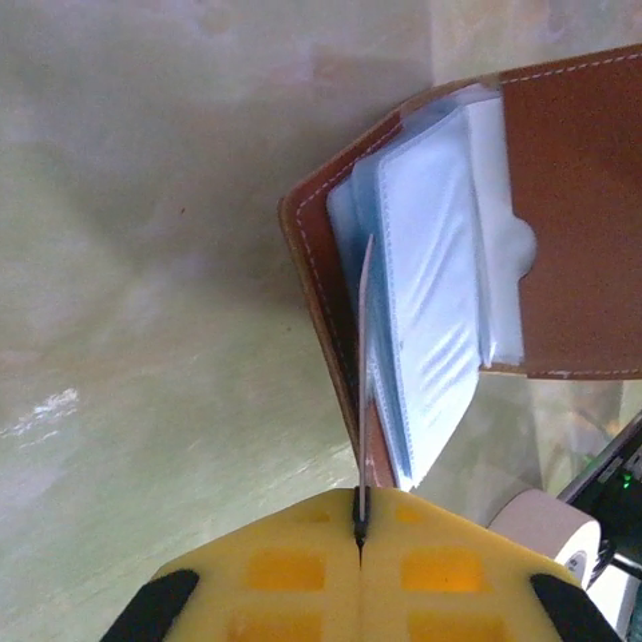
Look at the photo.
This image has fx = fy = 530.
**How far is the brown card holder at (618, 133) from where the fingertips are? Reply in plain English.**
The straight-line distance between the gripper tips and the brown card holder at (618, 133) is 12 cm.

